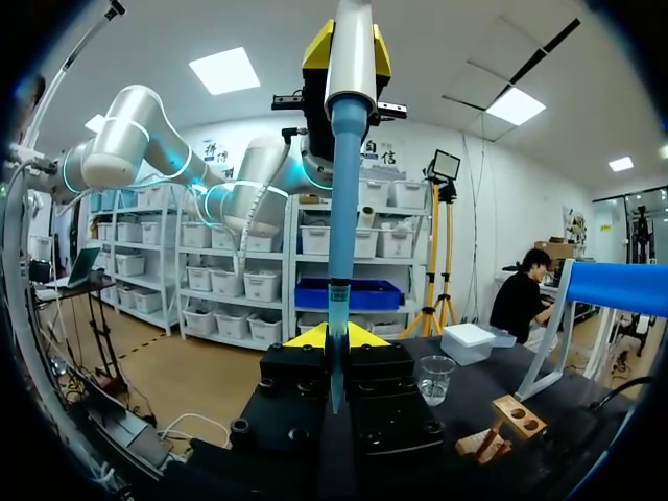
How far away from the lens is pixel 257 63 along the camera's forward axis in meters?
1.40

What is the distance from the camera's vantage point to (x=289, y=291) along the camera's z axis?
5.712 ft

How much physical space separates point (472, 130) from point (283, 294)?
117.80 inches

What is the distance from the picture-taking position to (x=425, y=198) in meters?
1.80

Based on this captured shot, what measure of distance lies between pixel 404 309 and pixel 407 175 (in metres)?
1.44

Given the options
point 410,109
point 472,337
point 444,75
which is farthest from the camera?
point 410,109

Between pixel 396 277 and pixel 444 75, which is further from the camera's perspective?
pixel 396 277

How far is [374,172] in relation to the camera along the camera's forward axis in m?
2.30

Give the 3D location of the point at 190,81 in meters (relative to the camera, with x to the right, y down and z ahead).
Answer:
(-1.537, -1.682, 1.418)

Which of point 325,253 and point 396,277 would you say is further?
point 396,277

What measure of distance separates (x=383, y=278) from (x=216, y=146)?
2.59 m

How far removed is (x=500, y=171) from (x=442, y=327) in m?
2.27

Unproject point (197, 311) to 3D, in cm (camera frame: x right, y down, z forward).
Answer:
(-142.4, 68.6, 182.7)

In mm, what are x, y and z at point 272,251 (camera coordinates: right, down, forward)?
(-568, 62, 1859)

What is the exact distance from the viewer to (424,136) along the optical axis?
232.5cm

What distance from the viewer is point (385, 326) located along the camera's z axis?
196.9 cm

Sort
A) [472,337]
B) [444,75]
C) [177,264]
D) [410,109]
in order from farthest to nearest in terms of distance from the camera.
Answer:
[410,109], [177,264], [444,75], [472,337]

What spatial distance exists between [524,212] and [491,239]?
86.7 centimetres

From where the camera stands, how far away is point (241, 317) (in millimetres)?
1798

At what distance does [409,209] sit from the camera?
1.78 meters

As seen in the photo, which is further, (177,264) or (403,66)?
(177,264)

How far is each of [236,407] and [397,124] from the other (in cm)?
311.9

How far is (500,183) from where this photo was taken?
2330mm
